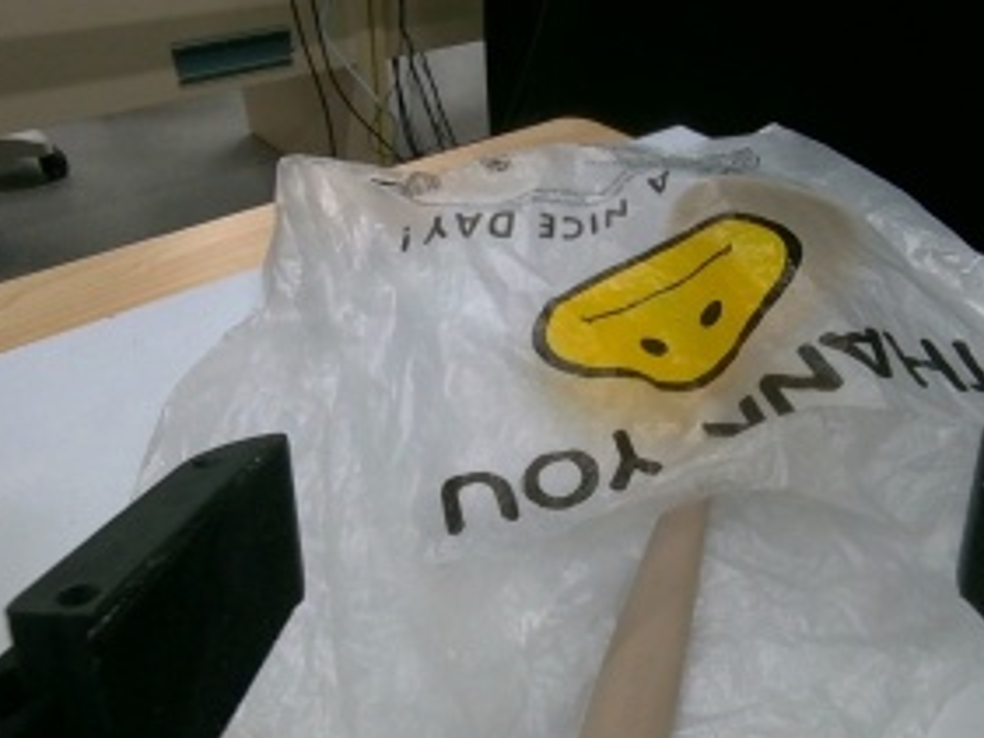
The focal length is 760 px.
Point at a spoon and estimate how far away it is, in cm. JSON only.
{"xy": [646, 659], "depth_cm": 22.1}
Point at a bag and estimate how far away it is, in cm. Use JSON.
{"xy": [544, 403], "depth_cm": 29.4}
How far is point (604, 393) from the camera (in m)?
0.297
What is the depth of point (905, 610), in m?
0.245
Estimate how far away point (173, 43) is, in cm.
123.0
